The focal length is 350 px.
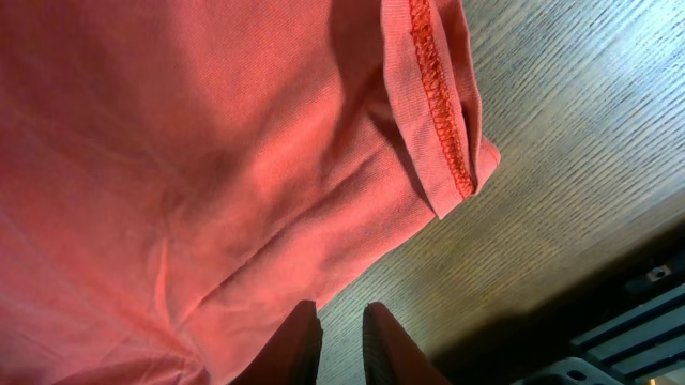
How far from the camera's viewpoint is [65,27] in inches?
5.30

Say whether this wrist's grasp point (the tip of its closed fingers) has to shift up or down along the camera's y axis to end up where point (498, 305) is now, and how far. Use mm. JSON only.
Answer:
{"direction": "down", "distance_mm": 30}

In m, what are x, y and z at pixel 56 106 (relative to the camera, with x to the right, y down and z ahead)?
(-0.127, -0.038, 0.154)

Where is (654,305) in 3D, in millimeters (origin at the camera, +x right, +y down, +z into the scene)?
(149, 54, 162)

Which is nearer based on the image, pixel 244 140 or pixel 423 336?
pixel 244 140

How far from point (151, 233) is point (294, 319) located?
0.475ft

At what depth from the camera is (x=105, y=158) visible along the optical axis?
16.6cm

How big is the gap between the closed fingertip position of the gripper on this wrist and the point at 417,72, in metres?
0.08

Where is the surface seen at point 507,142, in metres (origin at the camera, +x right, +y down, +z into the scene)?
(0.070, -0.020, 0.143)

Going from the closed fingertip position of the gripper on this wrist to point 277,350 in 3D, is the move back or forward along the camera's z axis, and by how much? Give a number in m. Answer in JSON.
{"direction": "back", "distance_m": 0.030}

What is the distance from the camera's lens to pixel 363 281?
195 millimetres

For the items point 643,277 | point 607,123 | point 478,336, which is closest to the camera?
point 607,123

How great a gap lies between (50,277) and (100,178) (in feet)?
0.33

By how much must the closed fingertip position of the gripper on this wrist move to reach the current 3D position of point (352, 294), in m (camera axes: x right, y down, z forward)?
(0.008, 0.025, 0.107)

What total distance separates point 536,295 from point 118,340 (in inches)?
11.05

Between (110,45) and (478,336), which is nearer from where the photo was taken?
(110,45)

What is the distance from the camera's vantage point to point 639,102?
129 millimetres

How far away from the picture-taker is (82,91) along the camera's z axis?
0.488 feet

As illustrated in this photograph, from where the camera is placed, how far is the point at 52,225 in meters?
0.19

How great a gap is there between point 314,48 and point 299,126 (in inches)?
1.28

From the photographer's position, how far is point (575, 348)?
176 millimetres

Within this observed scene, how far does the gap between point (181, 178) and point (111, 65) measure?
0.06 metres

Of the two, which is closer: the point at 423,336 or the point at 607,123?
the point at 607,123

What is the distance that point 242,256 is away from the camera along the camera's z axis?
0.19m

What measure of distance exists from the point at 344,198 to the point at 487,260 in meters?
0.08

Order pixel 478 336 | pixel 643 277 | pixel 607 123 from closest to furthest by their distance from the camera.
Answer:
pixel 607 123, pixel 643 277, pixel 478 336

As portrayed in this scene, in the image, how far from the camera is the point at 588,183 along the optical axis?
0.15 meters
